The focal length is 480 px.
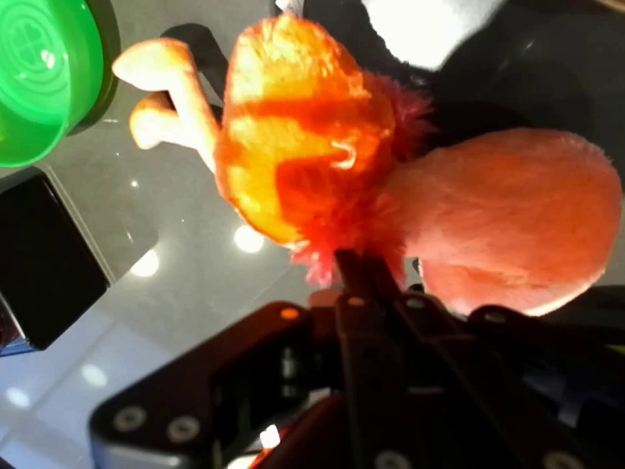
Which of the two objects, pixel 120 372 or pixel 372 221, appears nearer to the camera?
pixel 372 221

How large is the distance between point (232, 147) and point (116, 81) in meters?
0.146

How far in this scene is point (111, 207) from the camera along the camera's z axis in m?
0.312

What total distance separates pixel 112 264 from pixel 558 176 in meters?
0.284

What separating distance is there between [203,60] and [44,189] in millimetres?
146

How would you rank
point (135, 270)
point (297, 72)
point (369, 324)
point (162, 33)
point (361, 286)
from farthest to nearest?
point (135, 270) > point (162, 33) > point (297, 72) > point (361, 286) > point (369, 324)

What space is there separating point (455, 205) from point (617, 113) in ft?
0.364

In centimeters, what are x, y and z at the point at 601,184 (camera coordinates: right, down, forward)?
(9.8, -1.7, 17.1)

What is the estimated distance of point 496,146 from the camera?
181 millimetres

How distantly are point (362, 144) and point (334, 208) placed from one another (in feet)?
0.077

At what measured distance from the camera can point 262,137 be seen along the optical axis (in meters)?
0.163

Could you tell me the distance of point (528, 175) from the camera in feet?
0.558

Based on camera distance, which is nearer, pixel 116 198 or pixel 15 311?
pixel 15 311

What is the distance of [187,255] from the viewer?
315 millimetres

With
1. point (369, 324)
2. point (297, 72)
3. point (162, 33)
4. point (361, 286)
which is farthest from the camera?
point (162, 33)

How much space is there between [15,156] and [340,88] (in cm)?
20.3

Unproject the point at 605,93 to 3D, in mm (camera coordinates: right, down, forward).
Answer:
(127, -62, 219)

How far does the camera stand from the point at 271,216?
0.167 meters

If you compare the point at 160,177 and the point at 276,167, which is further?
the point at 160,177

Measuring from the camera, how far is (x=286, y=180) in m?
0.165

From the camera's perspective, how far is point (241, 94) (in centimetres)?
16.4

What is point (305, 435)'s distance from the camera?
8.6 cm

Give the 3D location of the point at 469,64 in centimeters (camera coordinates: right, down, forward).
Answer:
(7.2, -7.8, 22.5)
